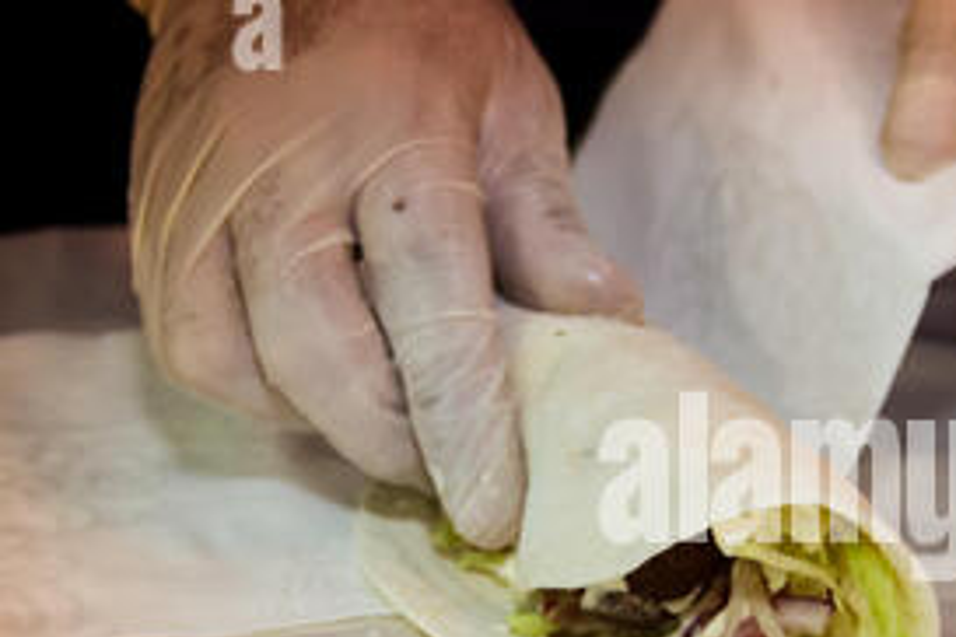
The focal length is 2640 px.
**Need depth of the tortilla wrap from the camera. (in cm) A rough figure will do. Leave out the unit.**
54

